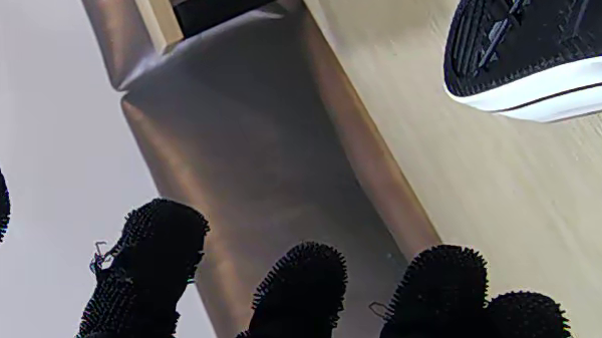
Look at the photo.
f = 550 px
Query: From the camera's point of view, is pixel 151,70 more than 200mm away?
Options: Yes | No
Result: Yes
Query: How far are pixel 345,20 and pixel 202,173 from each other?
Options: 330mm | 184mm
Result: 184mm
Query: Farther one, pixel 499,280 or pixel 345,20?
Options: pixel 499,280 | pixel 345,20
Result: pixel 345,20
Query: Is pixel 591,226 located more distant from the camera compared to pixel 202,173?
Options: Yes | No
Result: No
